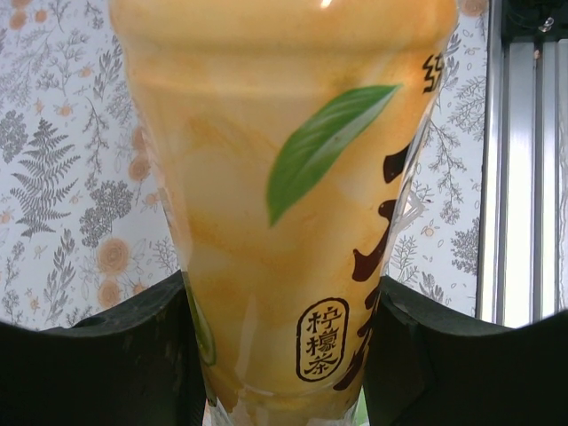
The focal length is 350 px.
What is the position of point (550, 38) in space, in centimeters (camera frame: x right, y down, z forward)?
(26.9, -17.5, 34.4)

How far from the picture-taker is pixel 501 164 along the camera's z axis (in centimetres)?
33.3

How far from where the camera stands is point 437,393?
66 millimetres

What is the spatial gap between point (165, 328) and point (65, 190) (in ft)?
1.374

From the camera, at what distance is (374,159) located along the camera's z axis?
0.065 meters

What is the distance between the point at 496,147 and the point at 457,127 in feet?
0.136

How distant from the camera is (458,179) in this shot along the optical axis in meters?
0.338

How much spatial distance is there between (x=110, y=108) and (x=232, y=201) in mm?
444

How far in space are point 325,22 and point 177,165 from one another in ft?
0.119

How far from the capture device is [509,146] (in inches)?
13.21

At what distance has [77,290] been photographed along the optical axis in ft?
1.296

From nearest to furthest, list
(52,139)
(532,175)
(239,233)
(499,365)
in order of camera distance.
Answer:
(499,365) → (239,233) → (532,175) → (52,139)

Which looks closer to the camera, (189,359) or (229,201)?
(229,201)

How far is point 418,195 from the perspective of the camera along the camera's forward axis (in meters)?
0.343

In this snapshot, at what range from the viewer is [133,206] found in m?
0.403

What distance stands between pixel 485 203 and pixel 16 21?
0.664 m

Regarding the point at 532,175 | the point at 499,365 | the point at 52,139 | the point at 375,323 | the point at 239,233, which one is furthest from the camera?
the point at 52,139

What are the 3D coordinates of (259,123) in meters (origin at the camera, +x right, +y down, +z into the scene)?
(-0.004, -0.015, 0.059)

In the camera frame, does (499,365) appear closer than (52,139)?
Yes

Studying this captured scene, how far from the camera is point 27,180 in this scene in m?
0.441

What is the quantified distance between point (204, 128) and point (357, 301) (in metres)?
0.054

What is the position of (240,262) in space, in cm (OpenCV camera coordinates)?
(-0.9, 1.0, 7.4)
